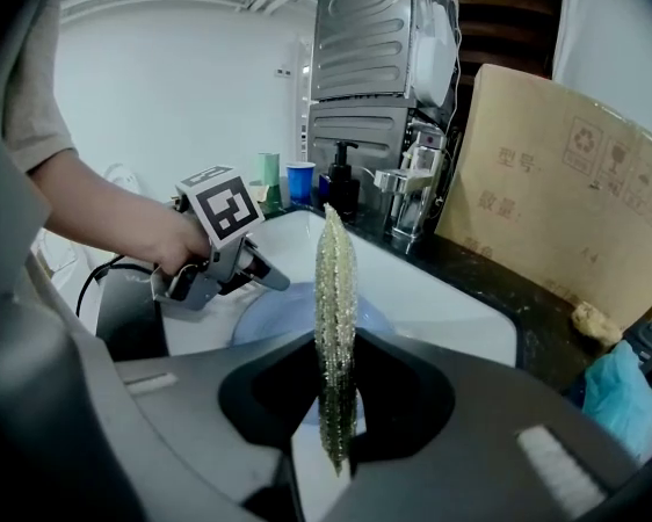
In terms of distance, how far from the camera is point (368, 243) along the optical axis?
0.30 m

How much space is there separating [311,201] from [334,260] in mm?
331

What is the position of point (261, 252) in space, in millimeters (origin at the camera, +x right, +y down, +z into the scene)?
(-131, -16, 350)

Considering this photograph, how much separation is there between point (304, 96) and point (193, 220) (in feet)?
8.48

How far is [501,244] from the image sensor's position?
213 mm

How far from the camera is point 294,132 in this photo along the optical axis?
6.417 feet

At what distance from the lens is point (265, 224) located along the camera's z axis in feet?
1.10

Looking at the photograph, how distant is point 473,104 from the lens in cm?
14.7

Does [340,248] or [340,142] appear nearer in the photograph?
[340,248]

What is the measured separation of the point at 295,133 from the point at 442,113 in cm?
203.3

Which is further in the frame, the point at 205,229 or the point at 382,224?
the point at 382,224

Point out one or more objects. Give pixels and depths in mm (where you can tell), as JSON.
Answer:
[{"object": "plate", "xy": [270, 323]}, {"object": "scrubber", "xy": [335, 334], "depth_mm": 89}]

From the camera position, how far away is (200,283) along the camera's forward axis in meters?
0.18

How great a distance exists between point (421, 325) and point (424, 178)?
0.23 m

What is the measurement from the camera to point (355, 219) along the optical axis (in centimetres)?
33.0

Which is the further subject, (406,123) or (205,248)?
(406,123)

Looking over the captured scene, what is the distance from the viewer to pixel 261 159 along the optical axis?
426 mm

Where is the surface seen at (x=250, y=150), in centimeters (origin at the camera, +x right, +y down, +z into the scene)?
(-93.4, -128.8, 177.8)
